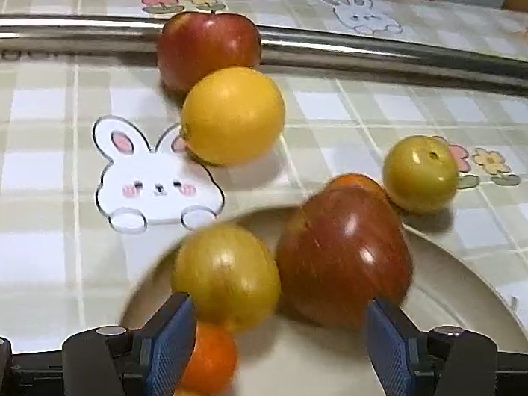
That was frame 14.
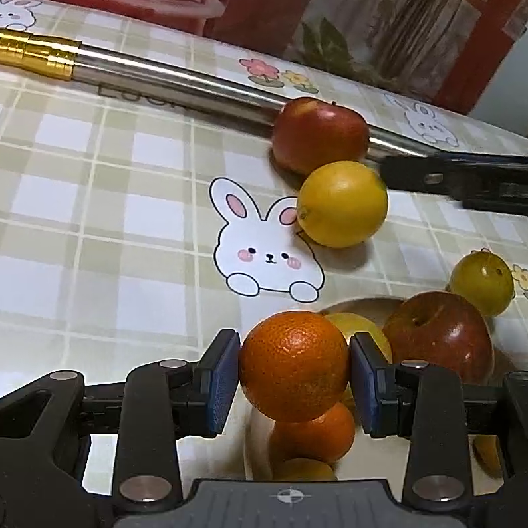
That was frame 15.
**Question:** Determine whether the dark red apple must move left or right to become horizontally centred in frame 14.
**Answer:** left

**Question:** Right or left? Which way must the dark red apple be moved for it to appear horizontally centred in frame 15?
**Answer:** left

